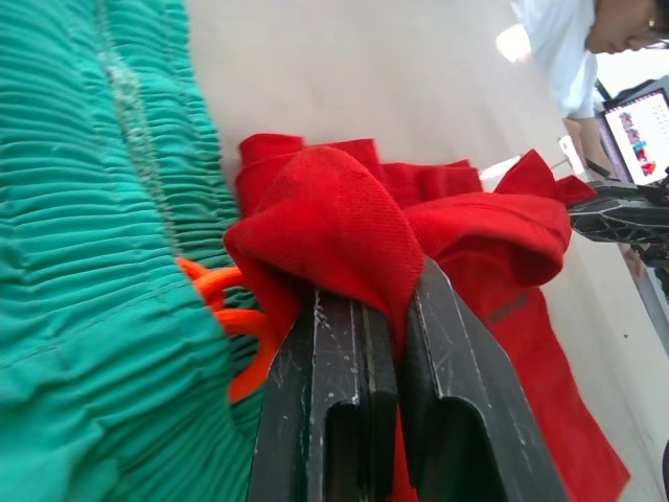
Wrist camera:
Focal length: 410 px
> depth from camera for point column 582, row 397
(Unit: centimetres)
Roughly 29.9 cm from the viewpoint.
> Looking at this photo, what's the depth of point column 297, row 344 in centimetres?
Maybe 6.5 cm.
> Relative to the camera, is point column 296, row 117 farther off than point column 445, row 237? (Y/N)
Y
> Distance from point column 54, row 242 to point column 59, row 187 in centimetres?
That's roughly 1.2 cm.
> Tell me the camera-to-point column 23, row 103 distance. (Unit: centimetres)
Estimated at 8.0 cm.
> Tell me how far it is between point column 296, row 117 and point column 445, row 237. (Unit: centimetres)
I get 9.6 cm.
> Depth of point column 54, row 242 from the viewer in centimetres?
Point column 54, row 242 sits about 7.9 cm away.
